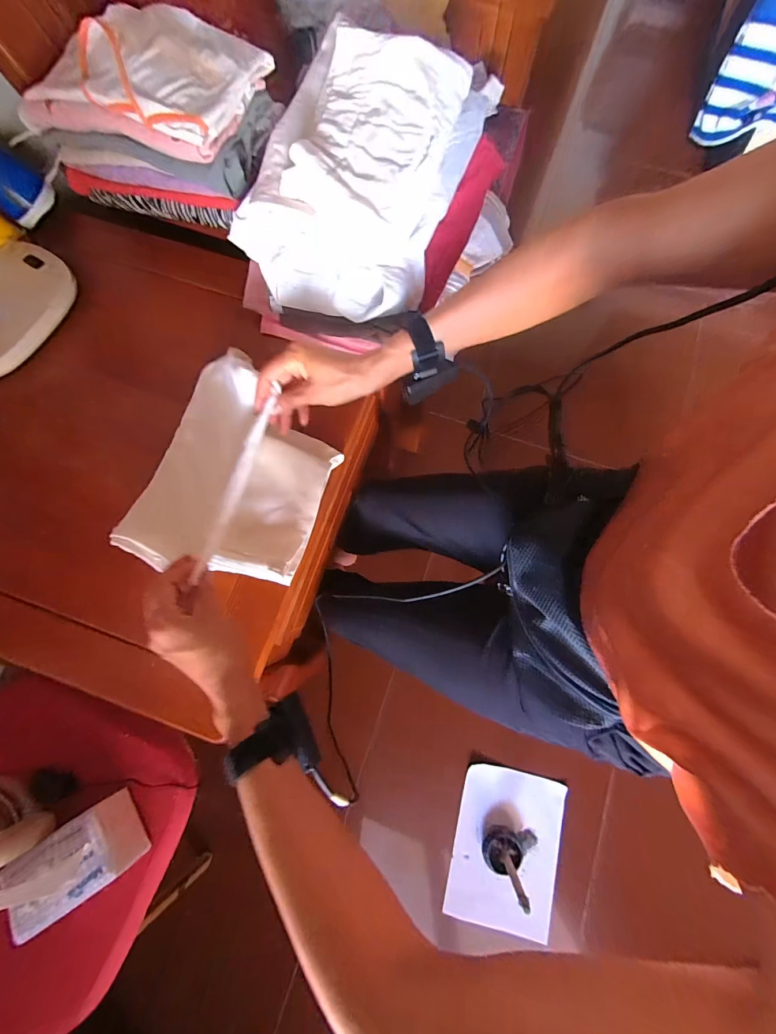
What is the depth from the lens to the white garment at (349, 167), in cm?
43.5
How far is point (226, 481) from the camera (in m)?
0.411
